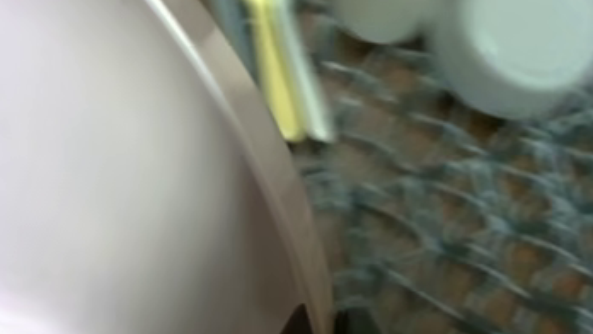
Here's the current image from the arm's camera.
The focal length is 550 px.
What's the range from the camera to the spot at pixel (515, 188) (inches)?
15.8
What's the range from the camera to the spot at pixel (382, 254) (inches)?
15.6
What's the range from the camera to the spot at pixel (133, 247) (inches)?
4.7
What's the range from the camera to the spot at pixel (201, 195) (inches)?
4.1
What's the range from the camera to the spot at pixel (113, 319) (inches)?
5.0
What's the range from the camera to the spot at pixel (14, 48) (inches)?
4.2
